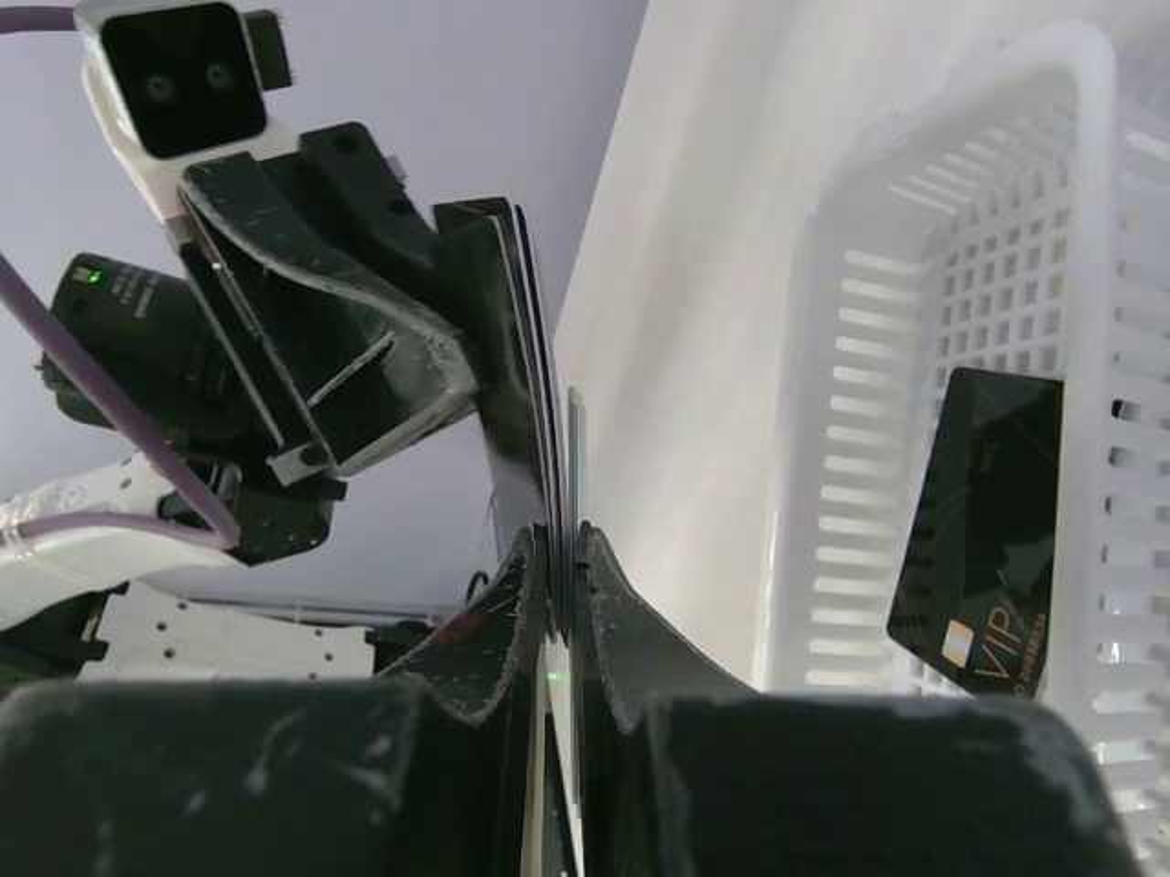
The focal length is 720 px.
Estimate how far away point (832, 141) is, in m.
0.293
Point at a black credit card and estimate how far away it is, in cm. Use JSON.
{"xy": [973, 598], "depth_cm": 19.0}
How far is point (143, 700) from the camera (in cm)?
3.3
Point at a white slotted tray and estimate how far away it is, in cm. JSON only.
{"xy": [989, 232], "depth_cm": 20.7}
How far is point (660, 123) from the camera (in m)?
0.496
